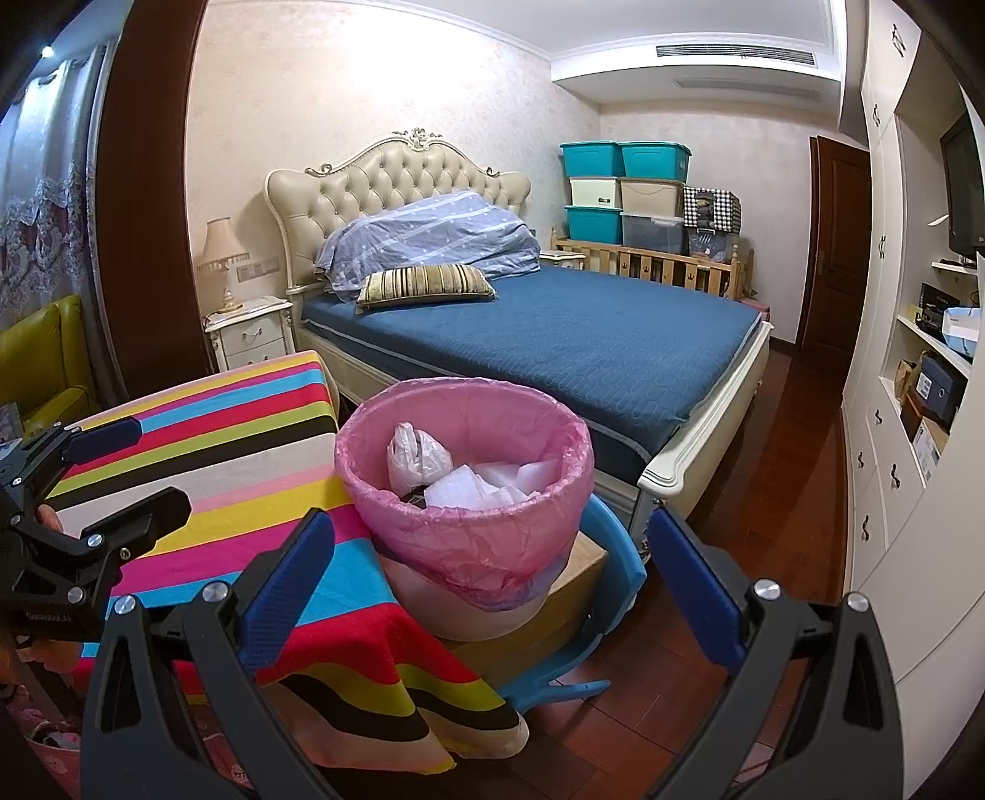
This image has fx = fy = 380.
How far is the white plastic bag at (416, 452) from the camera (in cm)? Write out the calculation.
Real size: about 6.3 cm
Endpoints: (388, 465), (439, 443)
Apparent size = sqrt((439 - 388)^2 + (465 - 443)^2) = 56 px
Depth = focal length * real size / apparent size = 380 * 6.3 / 56 = 42.8 cm
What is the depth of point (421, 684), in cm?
26.7
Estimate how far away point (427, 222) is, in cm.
181.9
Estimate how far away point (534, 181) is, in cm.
297.1
